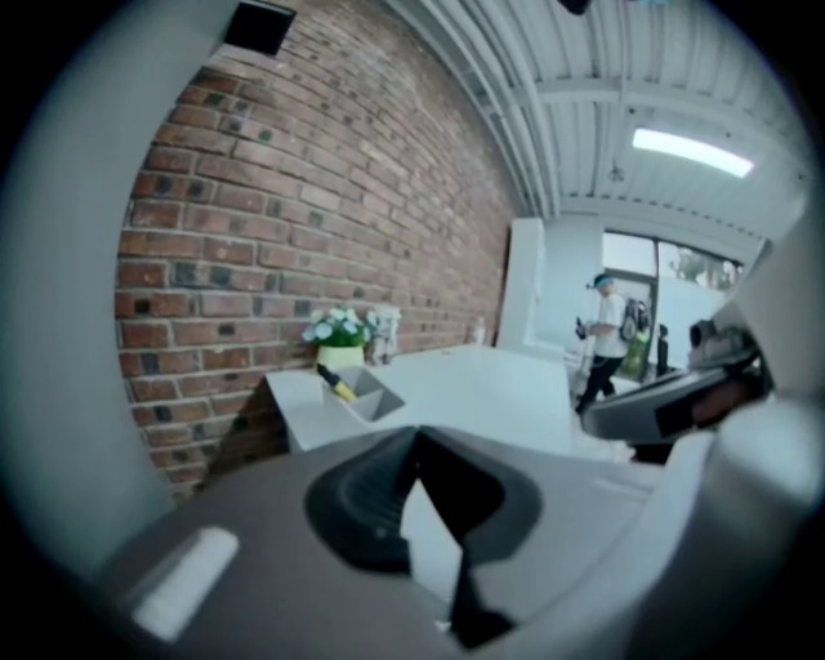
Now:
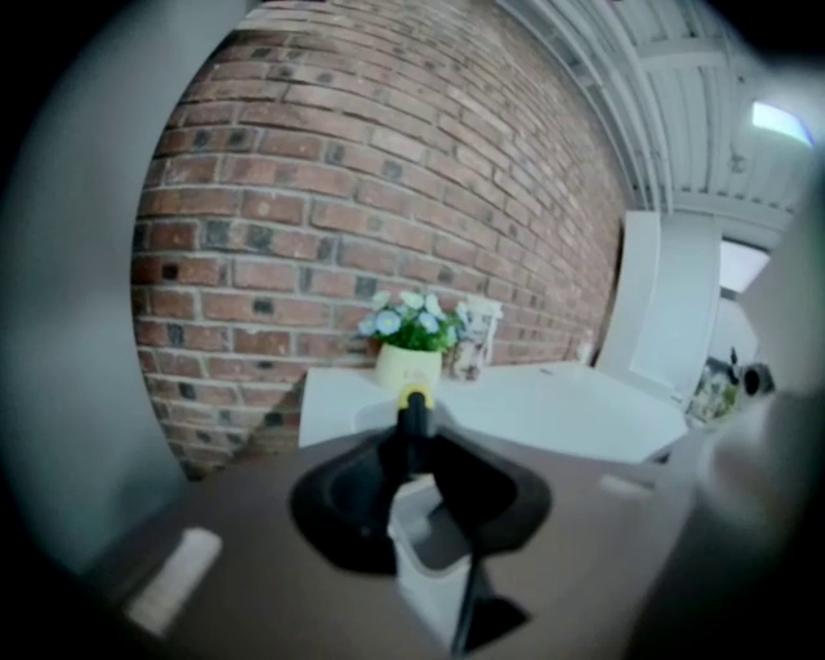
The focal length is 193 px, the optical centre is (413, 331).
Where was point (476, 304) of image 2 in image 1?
[381, 311]
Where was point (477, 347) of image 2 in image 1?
[385, 340]
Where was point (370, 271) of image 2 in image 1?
[304, 295]
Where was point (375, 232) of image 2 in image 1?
[306, 267]
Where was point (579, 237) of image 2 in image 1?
[465, 249]
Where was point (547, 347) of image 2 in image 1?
[447, 335]
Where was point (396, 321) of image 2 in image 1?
[328, 329]
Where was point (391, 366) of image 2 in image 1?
[327, 362]
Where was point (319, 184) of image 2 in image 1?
[263, 233]
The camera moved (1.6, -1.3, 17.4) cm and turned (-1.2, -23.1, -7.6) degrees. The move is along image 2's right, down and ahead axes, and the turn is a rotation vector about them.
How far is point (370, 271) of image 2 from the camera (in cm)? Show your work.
Same point in image 1: (304, 295)
Lens distortion: too large to triangulate
Depth ≈ 34.7 cm
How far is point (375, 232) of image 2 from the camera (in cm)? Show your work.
Same point in image 1: (306, 267)
Lens distortion: too large to triangulate
Depth ≈ 32.9 cm
